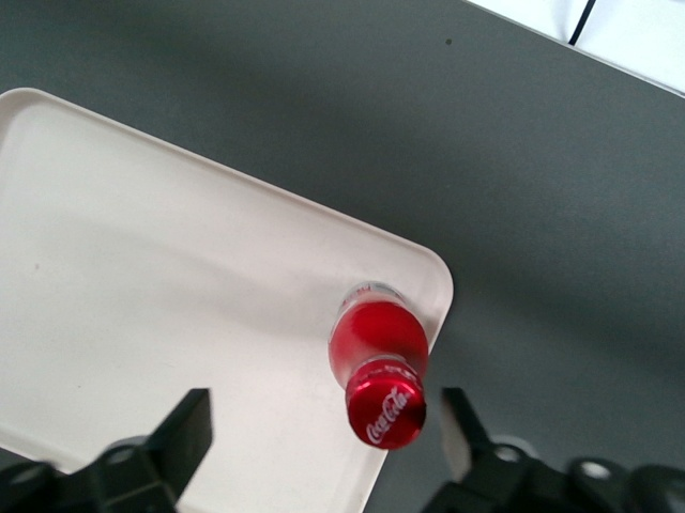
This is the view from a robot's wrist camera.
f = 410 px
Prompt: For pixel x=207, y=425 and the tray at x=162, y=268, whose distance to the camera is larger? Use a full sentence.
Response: Between pixel x=207, y=425 and the tray at x=162, y=268, the greater distance from the camera belongs to the tray at x=162, y=268.

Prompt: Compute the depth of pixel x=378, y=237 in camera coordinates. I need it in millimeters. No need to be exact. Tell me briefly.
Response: The range from the camera to pixel x=378, y=237 is 322 mm.

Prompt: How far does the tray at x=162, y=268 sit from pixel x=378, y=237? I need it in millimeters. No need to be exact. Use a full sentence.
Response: The tray at x=162, y=268 lies at a distance from pixel x=378, y=237 of about 171 mm.

